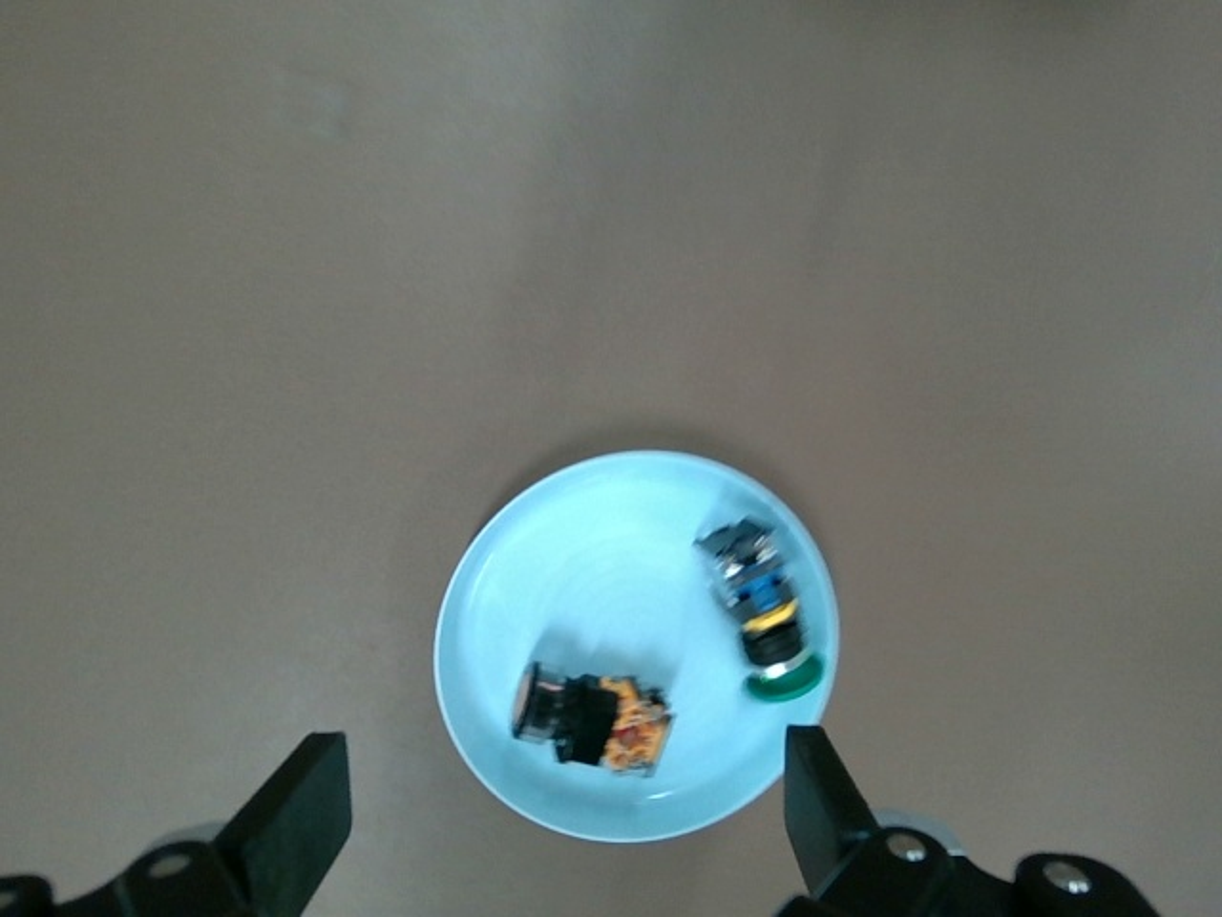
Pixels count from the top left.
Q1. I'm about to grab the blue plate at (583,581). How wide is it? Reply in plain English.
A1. In reality, the blue plate at (583,581) is 182 millimeters wide.

